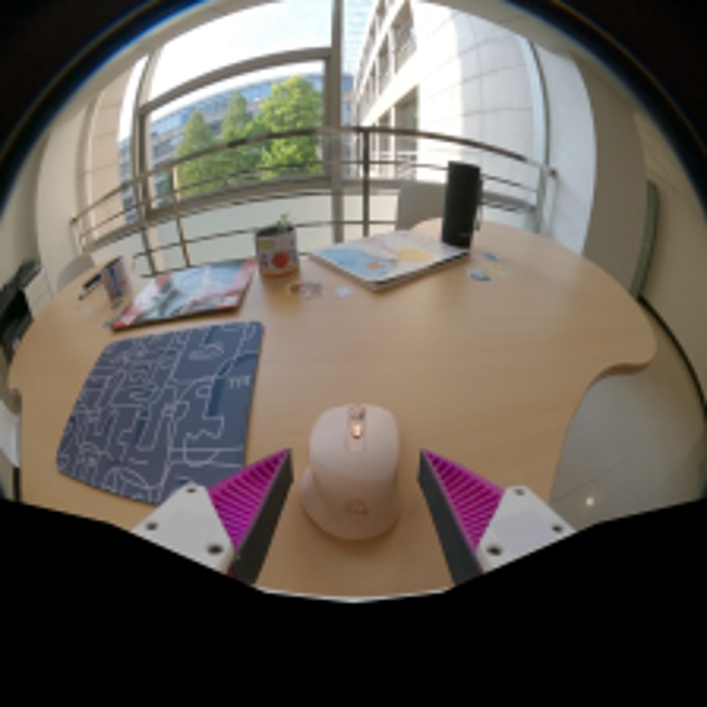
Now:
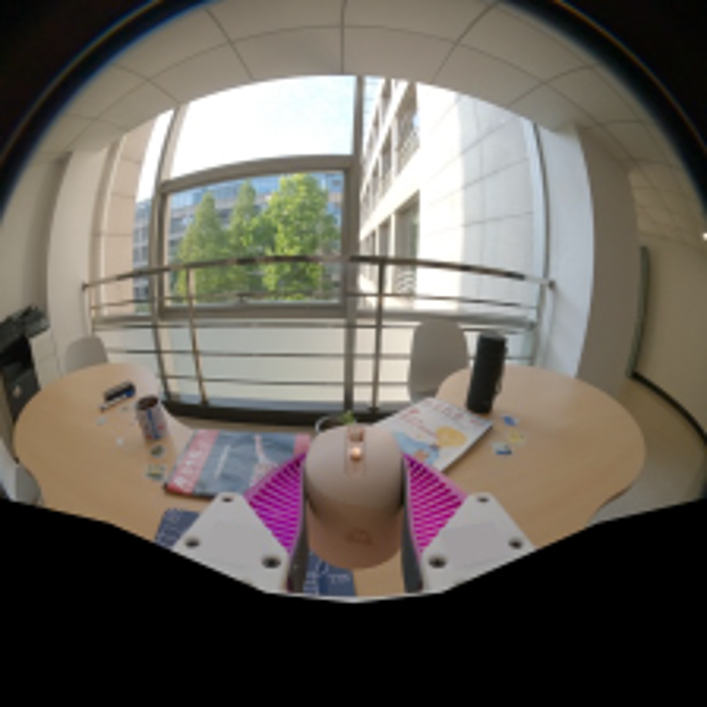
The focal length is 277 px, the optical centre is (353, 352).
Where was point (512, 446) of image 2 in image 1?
[492, 275]
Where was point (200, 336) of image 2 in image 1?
[187, 225]
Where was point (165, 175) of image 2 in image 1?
[143, 99]
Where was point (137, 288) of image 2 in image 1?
[123, 201]
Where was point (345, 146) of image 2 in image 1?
[325, 39]
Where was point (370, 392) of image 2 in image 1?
hidden
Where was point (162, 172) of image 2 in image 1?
[140, 98]
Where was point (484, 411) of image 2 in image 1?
[462, 245]
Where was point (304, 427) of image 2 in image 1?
hidden
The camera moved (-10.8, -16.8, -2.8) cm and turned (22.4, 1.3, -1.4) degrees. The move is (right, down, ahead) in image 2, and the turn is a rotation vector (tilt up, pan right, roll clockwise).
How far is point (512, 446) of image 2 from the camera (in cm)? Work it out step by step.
In image 1: (492, 275)
Lens distortion: too large to triangulate
Depth ≈ 54.1 cm
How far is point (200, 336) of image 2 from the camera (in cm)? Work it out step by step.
In image 1: (187, 225)
Lens distortion: too large to triangulate
Depth ≈ 185.0 cm
